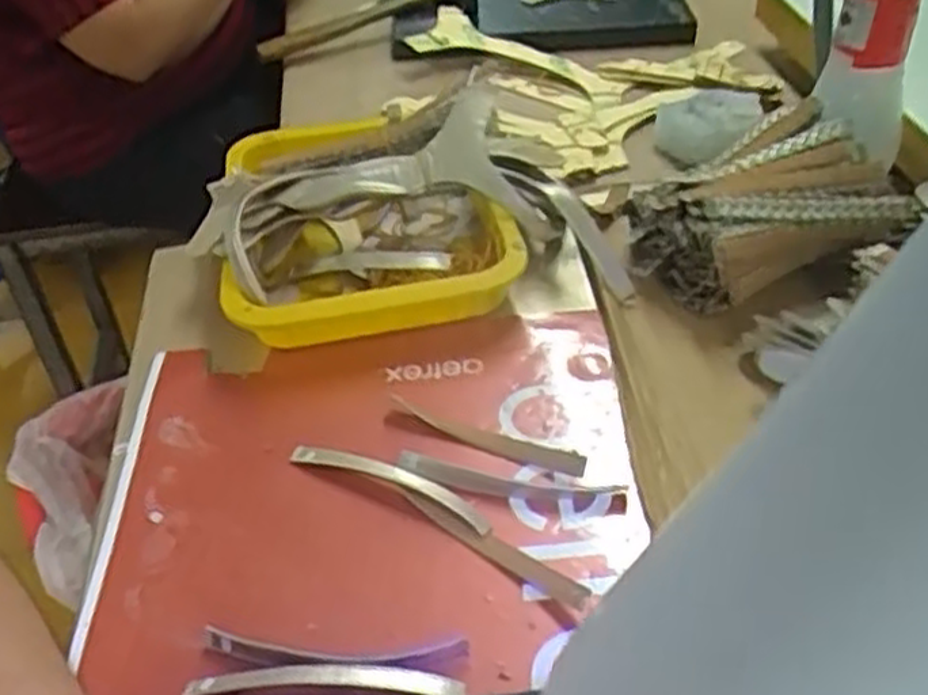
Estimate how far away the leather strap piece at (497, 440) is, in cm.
54.9
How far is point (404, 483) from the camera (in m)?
0.519
